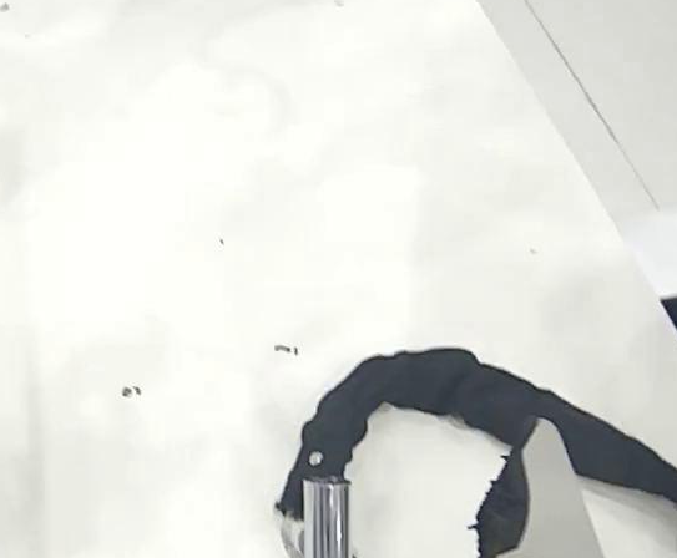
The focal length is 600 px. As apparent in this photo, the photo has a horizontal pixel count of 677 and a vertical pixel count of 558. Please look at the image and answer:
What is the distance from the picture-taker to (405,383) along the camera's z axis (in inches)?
11.14

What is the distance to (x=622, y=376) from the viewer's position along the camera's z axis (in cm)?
32.8

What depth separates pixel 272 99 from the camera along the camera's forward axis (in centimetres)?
42.1

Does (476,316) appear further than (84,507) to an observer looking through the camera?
Yes

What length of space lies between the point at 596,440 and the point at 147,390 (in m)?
0.208

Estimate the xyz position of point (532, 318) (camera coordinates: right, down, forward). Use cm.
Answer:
(10.1, 2.2, 34.2)

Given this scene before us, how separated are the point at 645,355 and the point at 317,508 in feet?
0.682

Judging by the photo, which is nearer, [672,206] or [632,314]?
[632,314]

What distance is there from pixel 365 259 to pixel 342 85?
150 mm

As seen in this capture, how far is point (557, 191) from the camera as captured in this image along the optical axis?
0.407 metres

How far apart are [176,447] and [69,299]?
104 mm

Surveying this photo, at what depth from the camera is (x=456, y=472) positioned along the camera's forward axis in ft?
0.910

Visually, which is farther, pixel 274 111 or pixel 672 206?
pixel 672 206

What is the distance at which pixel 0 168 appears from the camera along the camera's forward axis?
349mm

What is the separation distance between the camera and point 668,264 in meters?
0.759

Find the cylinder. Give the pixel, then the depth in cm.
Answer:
[329, 543], 21.4 cm

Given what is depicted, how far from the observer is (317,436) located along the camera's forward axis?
0.258 m

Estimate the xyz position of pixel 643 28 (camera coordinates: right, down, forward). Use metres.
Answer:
(0.748, -0.615, 1.762)
